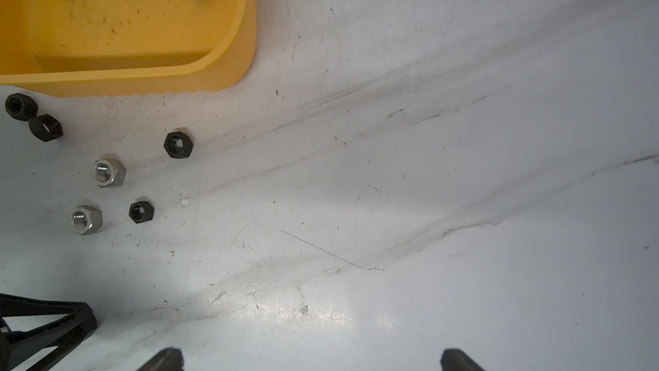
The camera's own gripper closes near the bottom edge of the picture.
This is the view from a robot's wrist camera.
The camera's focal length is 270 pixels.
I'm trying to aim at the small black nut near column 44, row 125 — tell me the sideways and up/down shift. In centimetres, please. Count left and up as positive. (+25.3, +4.3)
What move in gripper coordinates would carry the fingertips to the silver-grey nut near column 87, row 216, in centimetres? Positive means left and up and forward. (+21.2, -2.8, +15.7)
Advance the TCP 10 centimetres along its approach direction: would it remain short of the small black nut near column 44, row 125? yes
